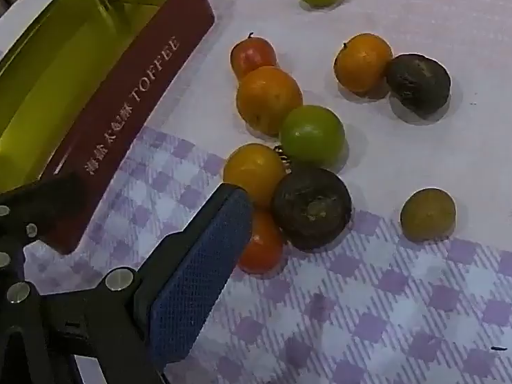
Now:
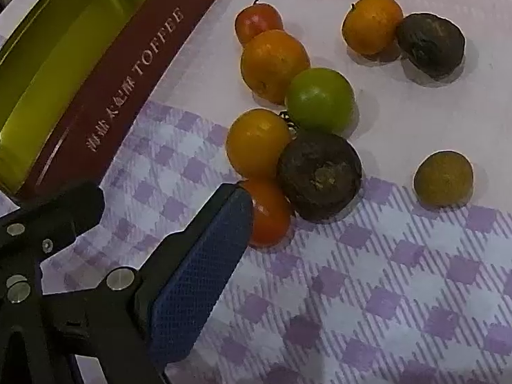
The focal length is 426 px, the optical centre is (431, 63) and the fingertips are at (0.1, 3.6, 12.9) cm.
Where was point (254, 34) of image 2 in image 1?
[249, 69]
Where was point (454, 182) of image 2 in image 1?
[437, 218]
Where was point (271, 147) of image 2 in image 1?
[266, 181]
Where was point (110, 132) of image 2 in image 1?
[107, 156]
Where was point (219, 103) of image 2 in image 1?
[213, 133]
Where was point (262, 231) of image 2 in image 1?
[256, 258]
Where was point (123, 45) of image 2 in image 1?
[121, 70]
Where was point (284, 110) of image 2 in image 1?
[278, 144]
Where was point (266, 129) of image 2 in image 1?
[261, 164]
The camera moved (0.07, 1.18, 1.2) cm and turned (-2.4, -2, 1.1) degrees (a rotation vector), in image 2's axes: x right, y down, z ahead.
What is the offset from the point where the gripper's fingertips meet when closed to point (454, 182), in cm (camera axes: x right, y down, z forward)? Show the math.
In image 1: (437, 218)
Lens distortion: too large to triangulate
Depth: about 17.7 cm
Right of the camera: about 1.0 cm
Down from the camera: about 5.1 cm
Offset = (right, down, depth) - fingertips = (1.0, 5.1, 17.7) - (0.1, 3.6, 12.9) = (0.9, 1.5, 4.8) cm
Between the fingers? no
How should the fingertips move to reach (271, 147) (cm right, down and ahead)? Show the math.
In image 1: (266, 181)
Lens distortion: too large to triangulate
Depth: about 18.1 cm
Right of the camera: about -7.2 cm
Down from the camera: about 3.8 cm
Offset = (right, down, depth) - fingertips = (-7.2, 3.8, 18.1) - (0.1, 3.6, 12.9) = (-7.3, 0.2, 5.2) cm
Between the fingers? no
